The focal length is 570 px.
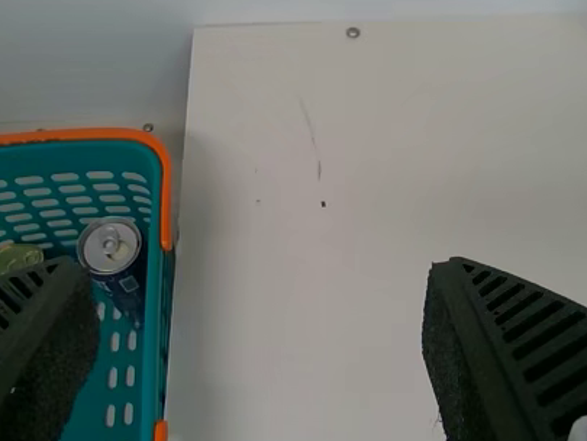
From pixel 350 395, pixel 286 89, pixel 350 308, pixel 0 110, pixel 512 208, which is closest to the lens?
pixel 350 395

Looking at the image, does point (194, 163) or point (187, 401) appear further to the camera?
point (194, 163)

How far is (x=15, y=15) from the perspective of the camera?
1.912ft

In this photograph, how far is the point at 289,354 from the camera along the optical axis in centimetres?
44.2

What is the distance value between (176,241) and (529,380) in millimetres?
425

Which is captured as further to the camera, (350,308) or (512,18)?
(512,18)

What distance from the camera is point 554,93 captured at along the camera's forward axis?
0.549 m

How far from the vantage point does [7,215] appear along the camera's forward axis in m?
0.565

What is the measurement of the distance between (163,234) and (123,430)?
245 mm

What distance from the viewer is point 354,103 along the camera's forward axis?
0.550 meters

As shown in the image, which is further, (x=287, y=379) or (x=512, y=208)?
(x=512, y=208)

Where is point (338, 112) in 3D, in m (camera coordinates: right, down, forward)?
(0.043, -0.104, 0.547)

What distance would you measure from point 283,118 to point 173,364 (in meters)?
0.249

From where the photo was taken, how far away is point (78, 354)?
0.110 m

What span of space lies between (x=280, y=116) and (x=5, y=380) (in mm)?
481

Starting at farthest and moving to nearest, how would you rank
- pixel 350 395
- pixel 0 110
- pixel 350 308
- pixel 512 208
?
pixel 0 110
pixel 512 208
pixel 350 308
pixel 350 395

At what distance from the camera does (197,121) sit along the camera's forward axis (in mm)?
547

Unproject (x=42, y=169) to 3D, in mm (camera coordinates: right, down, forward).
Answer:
(-229, -47, 516)

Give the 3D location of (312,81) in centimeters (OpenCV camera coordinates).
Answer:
(1.9, -13.8, 56.4)

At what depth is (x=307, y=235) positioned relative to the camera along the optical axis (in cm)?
48.8

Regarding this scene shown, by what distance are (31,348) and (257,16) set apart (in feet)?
1.828

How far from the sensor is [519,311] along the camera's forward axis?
0.098 meters

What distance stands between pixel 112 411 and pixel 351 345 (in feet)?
0.884
